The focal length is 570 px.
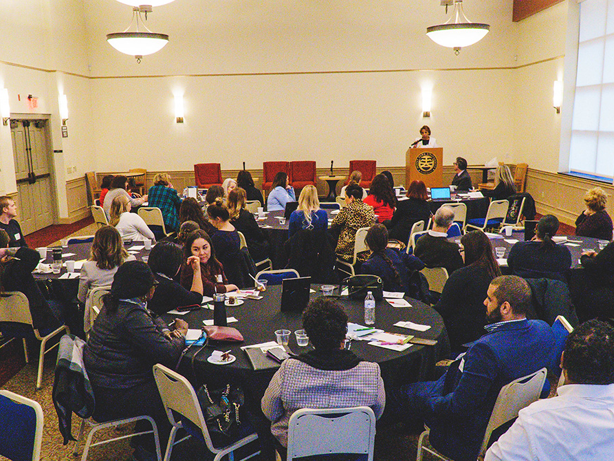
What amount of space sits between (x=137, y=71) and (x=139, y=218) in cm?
856

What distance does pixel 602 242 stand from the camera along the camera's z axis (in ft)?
20.1

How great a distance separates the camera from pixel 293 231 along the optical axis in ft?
22.0

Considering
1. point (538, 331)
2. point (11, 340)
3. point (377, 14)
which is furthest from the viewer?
point (377, 14)

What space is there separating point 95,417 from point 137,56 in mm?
8352

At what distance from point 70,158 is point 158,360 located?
1071 centimetres

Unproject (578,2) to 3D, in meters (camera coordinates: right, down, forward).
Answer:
(5.27, -4.42, 11.20)

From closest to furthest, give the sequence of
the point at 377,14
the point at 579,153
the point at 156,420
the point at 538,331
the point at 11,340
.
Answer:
the point at 538,331 → the point at 156,420 → the point at 11,340 → the point at 579,153 → the point at 377,14

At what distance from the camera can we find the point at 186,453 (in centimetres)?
365

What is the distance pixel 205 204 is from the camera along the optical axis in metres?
9.47

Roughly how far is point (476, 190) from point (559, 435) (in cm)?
894

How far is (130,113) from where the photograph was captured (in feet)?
46.5

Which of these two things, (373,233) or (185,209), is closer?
(373,233)

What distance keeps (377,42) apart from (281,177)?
6.59m

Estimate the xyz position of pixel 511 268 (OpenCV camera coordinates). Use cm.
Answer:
(182, 34, 513)

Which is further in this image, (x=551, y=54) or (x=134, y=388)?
(x=551, y=54)

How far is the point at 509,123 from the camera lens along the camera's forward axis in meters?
14.4

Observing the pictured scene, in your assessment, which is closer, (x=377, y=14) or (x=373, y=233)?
(x=373, y=233)

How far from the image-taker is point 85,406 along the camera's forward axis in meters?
3.16

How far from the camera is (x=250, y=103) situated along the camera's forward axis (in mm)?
14297

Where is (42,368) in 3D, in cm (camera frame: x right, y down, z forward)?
(-219, 114, 472)

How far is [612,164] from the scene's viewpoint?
10643 millimetres

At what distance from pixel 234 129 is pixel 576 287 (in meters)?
10.6
